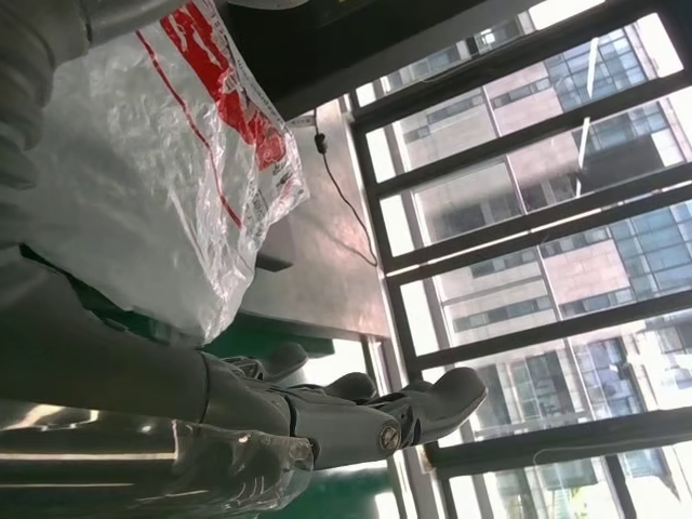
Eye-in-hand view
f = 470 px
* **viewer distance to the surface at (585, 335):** 2.7 metres.
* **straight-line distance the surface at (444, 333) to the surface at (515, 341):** 0.5 metres.
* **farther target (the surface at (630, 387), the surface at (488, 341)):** The surface at (488, 341).
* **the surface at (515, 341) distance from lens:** 2.9 metres.
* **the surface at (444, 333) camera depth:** 3.1 metres.
